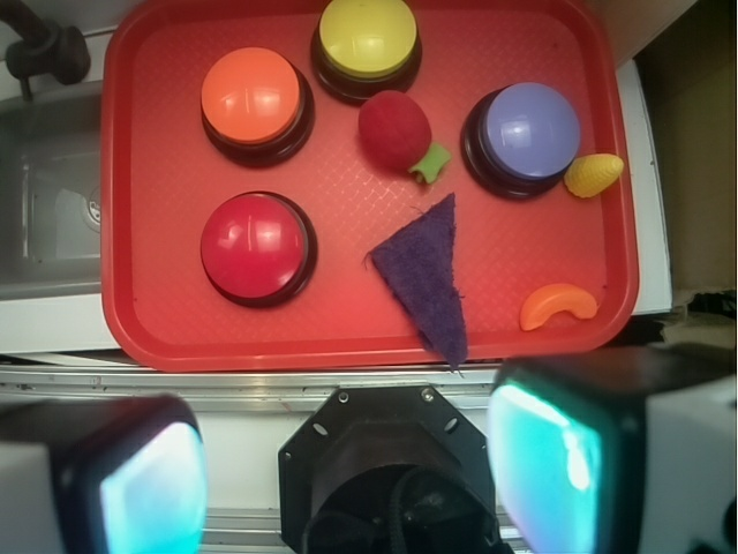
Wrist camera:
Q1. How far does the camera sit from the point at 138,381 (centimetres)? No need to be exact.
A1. Roughly 28 centimetres.

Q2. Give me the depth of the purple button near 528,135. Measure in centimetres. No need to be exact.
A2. Roughly 26 centimetres.

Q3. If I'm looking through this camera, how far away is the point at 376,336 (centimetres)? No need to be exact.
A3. Roughly 29 centimetres.

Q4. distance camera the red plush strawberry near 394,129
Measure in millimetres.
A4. Roughly 258 millimetres.

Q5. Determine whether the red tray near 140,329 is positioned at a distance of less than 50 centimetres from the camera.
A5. Yep.

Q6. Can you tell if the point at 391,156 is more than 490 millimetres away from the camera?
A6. Nope.

